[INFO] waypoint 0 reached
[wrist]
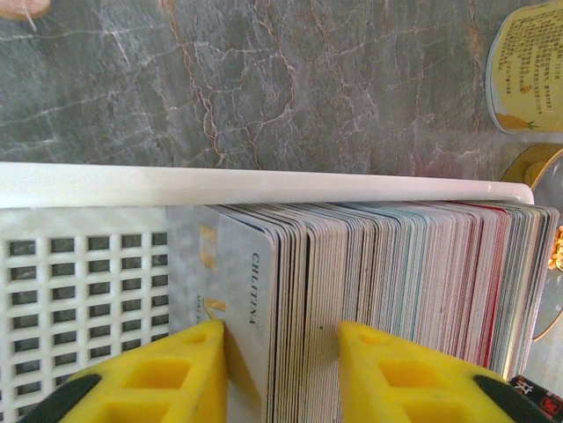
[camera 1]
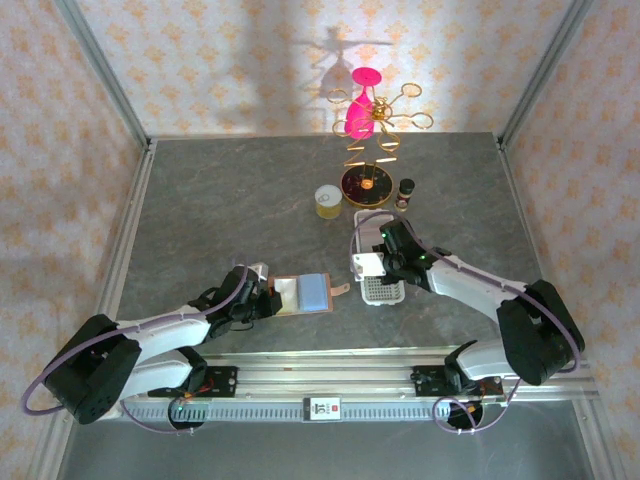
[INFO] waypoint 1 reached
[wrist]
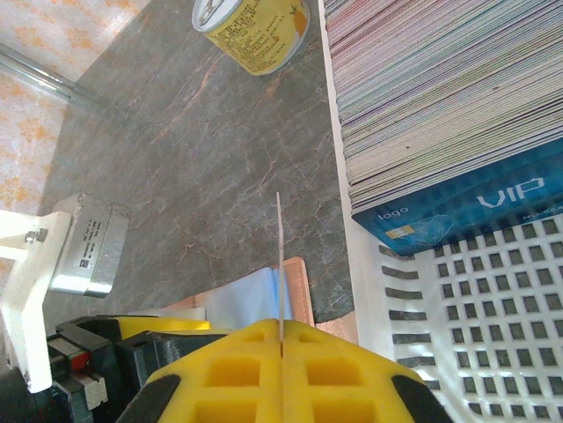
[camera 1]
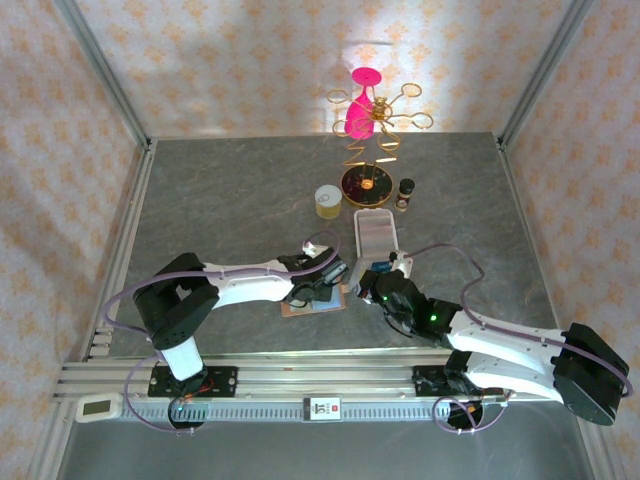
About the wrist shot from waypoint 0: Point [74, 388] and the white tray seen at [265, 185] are 2.2 in apart.
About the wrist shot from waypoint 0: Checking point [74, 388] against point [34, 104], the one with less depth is point [74, 388].
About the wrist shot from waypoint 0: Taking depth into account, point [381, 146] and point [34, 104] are 5.4 in apart.
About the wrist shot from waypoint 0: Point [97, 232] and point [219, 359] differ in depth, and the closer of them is point [219, 359].
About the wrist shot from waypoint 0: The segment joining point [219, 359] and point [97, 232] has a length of 2.2 in.
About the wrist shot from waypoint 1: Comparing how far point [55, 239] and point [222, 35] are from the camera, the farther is point [222, 35].
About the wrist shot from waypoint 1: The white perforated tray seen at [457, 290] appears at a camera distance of 6.0 in.
